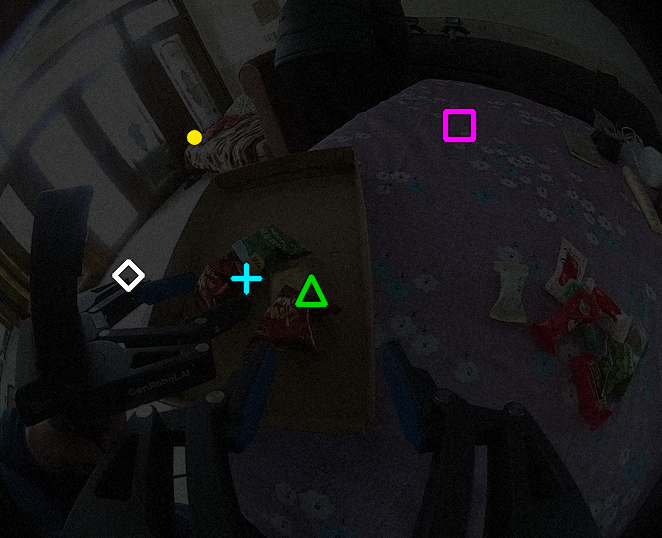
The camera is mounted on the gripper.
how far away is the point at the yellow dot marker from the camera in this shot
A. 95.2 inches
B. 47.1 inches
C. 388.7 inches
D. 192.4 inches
A.

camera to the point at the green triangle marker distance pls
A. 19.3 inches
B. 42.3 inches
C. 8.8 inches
C.

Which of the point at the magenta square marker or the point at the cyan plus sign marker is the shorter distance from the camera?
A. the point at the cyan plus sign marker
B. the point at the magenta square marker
A.

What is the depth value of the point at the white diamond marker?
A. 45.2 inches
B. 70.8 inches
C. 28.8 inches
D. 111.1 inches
B.

